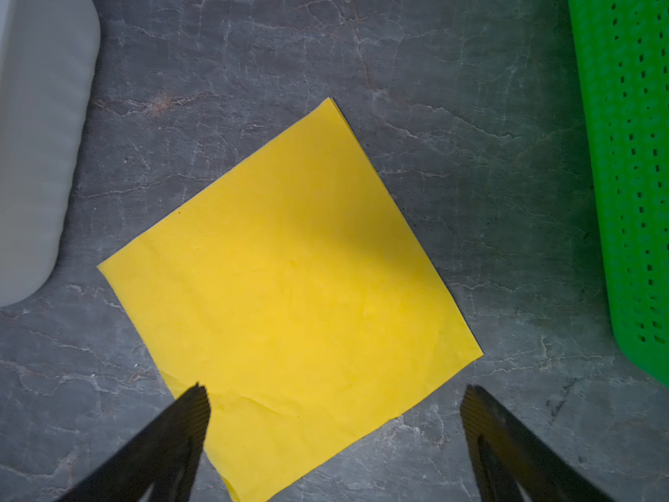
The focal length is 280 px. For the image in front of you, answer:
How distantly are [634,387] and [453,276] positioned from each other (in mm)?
141

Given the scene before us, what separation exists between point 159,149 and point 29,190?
2.99 inches

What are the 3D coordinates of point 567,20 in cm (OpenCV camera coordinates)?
(15.9, -14.8, 18.8)

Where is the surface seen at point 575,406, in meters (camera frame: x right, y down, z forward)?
(0.166, 0.100, 0.197)

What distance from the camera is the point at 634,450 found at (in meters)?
0.197

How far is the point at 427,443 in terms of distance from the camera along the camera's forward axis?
0.202 metres

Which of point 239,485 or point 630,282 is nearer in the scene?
point 630,282

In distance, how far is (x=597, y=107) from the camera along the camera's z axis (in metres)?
0.169

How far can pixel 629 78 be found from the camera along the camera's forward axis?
0.473 feet

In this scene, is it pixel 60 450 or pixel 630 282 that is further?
pixel 60 450

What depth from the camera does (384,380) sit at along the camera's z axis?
20.0 cm

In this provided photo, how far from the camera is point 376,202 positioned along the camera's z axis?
196 millimetres

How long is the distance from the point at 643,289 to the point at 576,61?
0.475 feet

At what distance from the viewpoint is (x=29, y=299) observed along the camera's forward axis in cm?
21.1

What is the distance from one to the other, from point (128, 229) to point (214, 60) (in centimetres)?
13.1

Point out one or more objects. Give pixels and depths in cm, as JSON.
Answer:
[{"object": "napkin", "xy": [290, 293], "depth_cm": 20.0}]

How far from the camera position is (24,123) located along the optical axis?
15.8 centimetres
